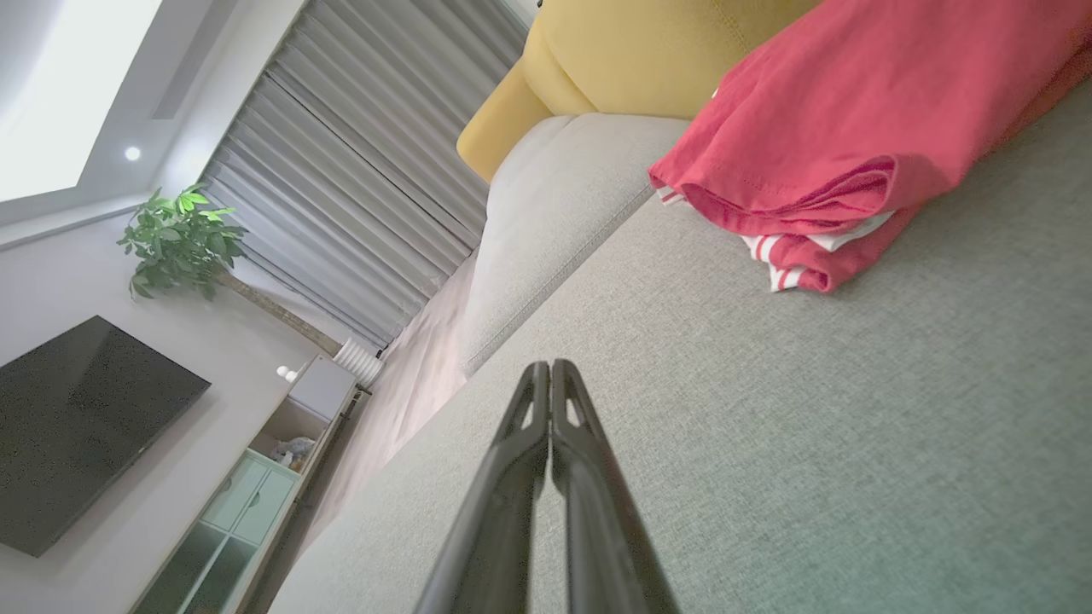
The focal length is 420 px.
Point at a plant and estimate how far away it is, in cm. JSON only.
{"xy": [180, 237], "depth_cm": 264.1}
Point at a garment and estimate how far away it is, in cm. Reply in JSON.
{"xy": [850, 120], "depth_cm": 18.7}
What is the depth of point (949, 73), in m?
0.162
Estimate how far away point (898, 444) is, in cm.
13.4
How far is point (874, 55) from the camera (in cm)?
18.4
